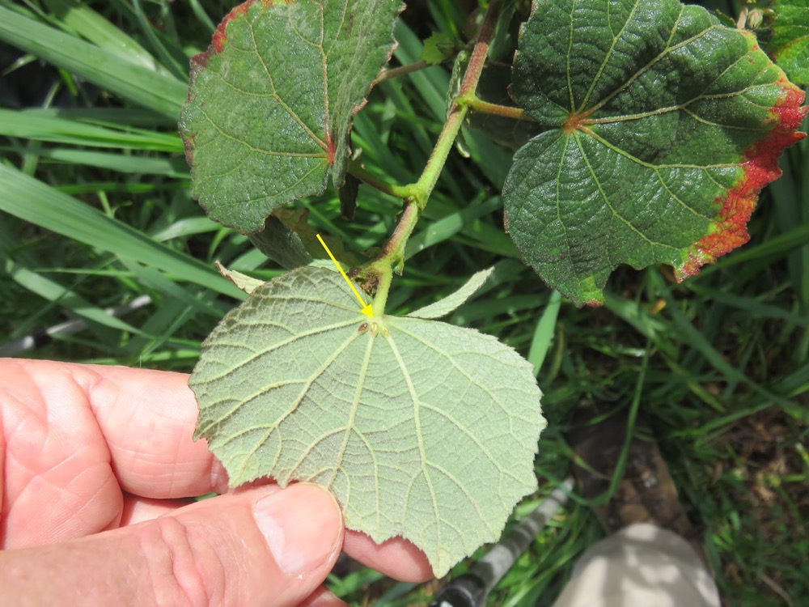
- the green leaf at (x=372, y=413) overall length (mm): 65
